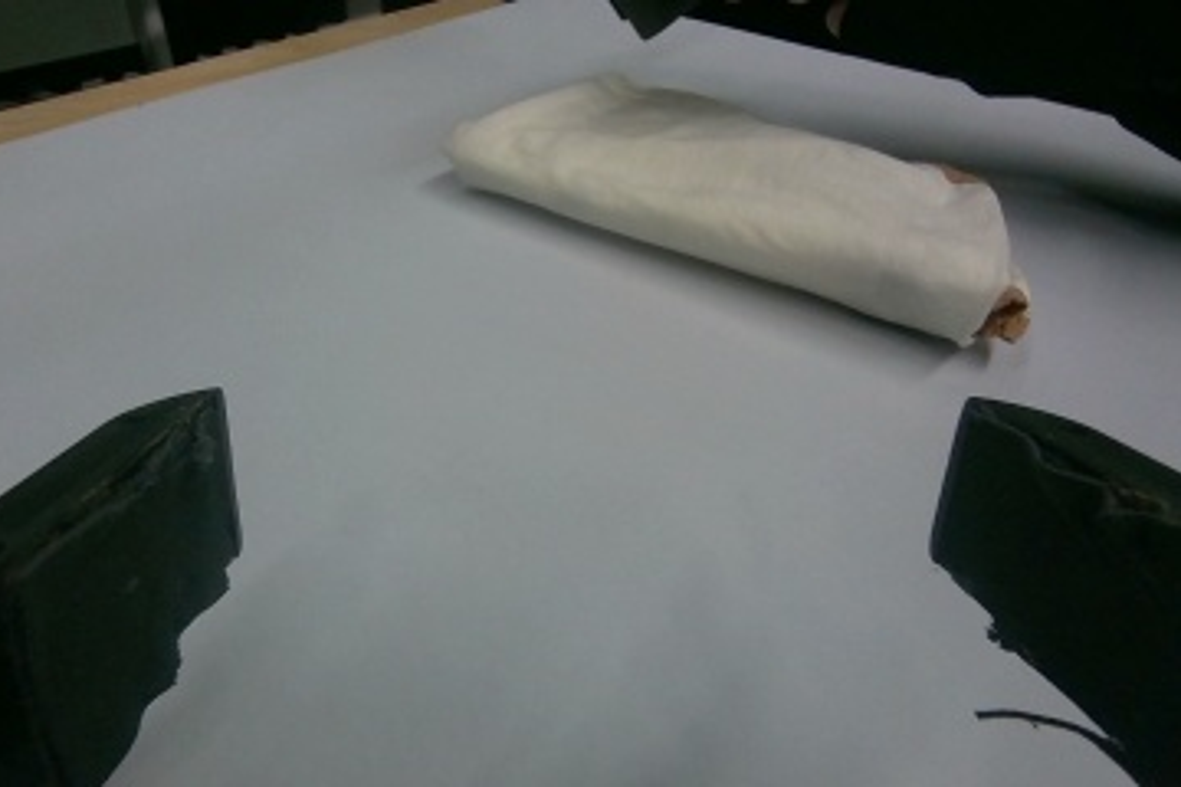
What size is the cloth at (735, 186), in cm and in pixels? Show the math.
Actual size ~ 21.6 cm
Edge pixels: (496, 110), (1024, 279)
Apparent size = sqrt((1024 - 496)**2 + (279 - 110)**2) = 554 px
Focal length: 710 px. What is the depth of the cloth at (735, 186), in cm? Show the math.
Depth = focal length * actual size / apparent size = 710 * 21.6 / 554 = 27.7 cm
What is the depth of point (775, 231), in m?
0.250
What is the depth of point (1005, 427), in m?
0.077
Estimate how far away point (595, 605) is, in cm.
16.1
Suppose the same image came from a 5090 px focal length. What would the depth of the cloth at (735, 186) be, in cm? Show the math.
Depth = focal length * actual size / apparent size = 5090 * 21.6 / 554 = 198.5 cm
